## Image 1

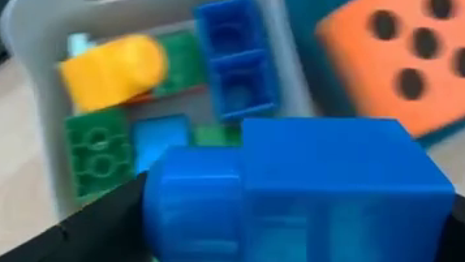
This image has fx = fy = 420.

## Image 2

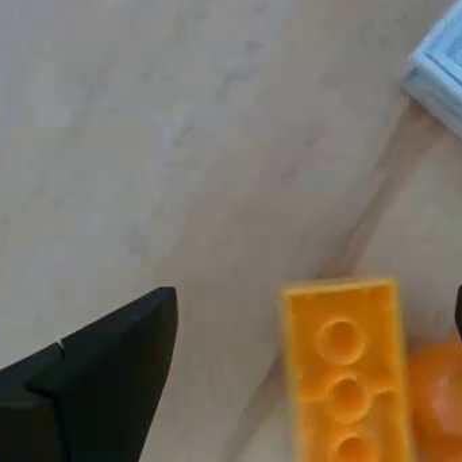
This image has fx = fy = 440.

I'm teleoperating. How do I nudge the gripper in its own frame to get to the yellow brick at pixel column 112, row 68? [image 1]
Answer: left 6.9 cm, then up 0.1 cm, then forward 11.5 cm
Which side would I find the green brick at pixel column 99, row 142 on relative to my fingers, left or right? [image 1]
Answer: left
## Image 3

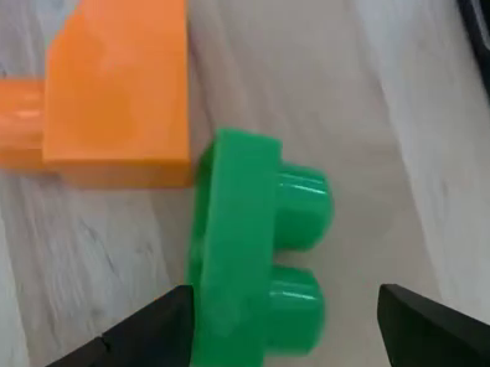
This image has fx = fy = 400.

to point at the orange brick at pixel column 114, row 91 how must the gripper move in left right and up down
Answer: left 4.5 cm, then up 5.3 cm
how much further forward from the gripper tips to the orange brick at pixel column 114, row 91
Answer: 1.5 cm
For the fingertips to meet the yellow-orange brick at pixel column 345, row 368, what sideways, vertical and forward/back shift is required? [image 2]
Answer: right 1.0 cm, then down 2.4 cm, then forward 0.4 cm
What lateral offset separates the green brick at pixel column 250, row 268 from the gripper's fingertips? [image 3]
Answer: left 0.9 cm
